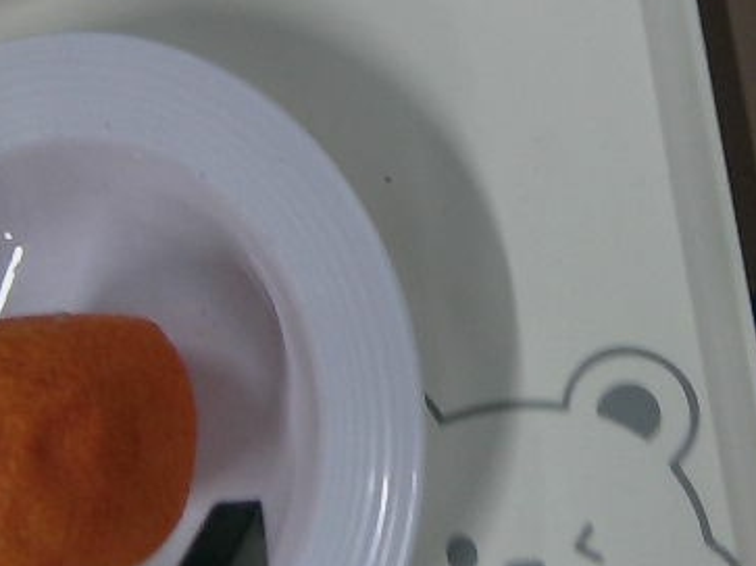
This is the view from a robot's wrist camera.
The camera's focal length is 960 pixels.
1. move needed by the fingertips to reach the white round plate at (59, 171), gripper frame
13.8 centimetres to the left, then 4.5 centimetres up, then 12.9 centimetres forward
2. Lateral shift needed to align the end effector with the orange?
11.2 centimetres to the left
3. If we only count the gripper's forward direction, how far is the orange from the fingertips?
6.1 centimetres
